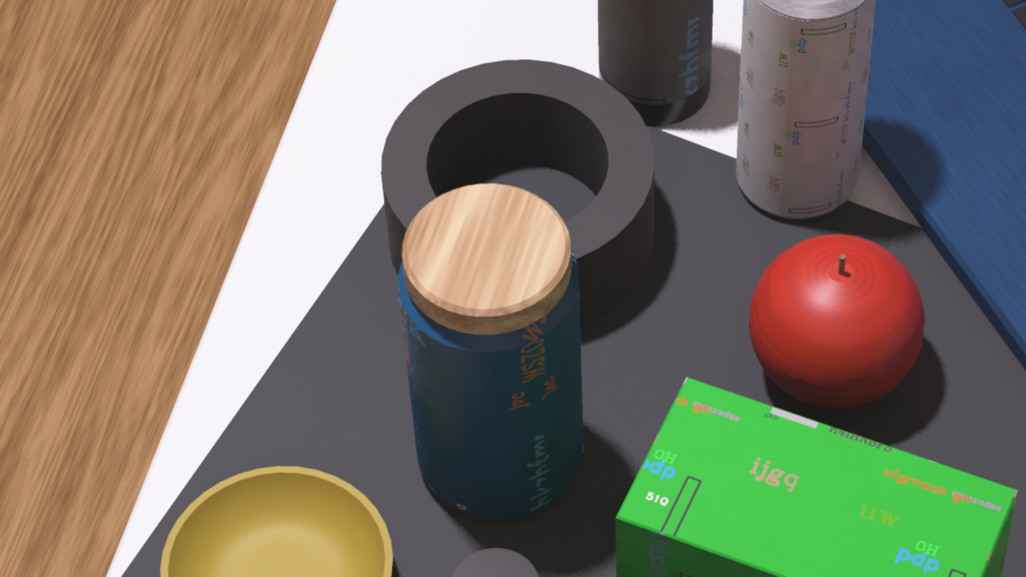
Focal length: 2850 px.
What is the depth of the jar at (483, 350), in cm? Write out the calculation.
True size ~ 6.6 cm
Edges: (406, 353), (580, 348)
Size in pixels = sqrt((580 - 406)**2 + (353 - 348)**2) = 174 px
Distance from the camera = focal length * true size / size in pixels = 2850 * 6.6 / 174 = 108.1 cm
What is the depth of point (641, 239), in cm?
118.8
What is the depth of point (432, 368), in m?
1.06
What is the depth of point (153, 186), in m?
2.19
